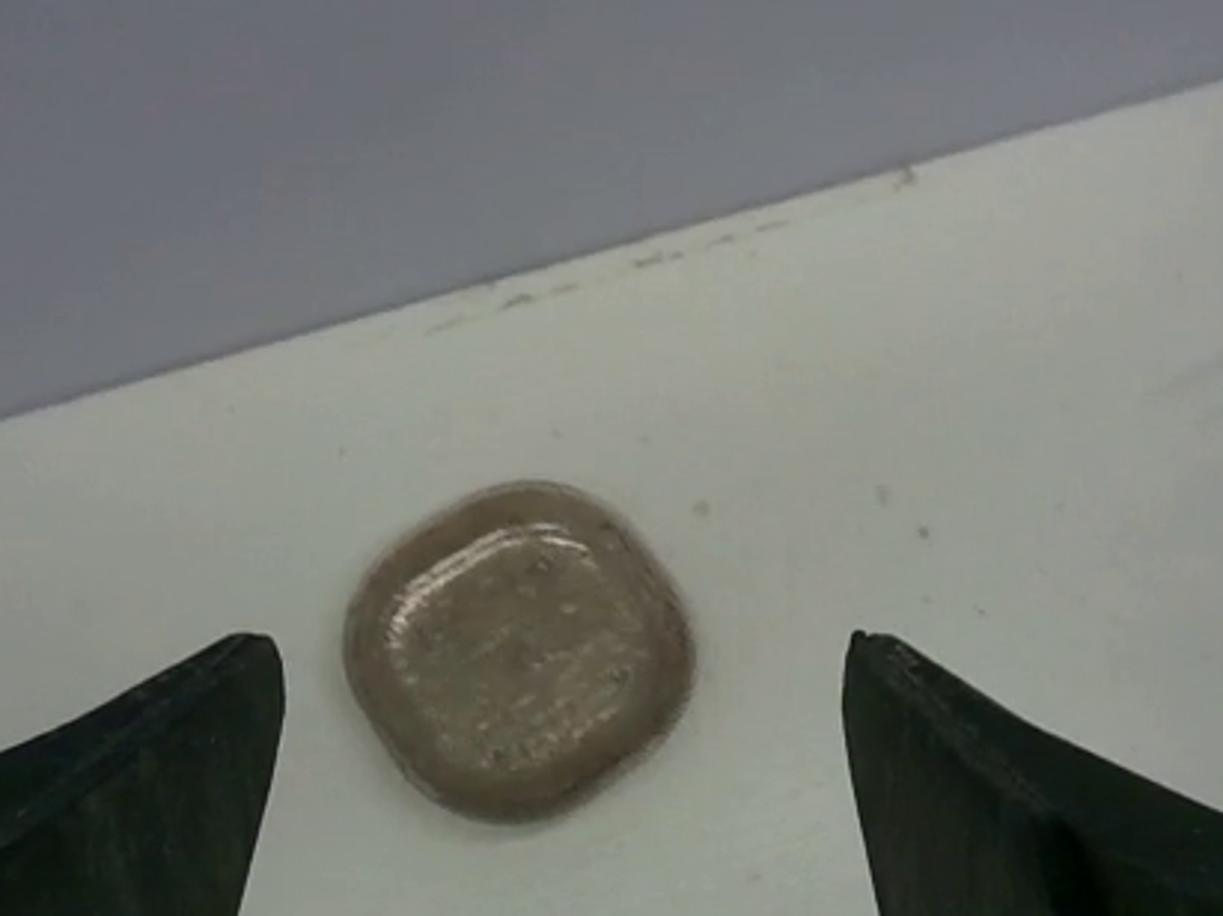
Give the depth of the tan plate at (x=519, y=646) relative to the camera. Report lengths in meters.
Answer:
0.516 meters
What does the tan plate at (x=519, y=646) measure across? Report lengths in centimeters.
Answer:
14.0 centimeters
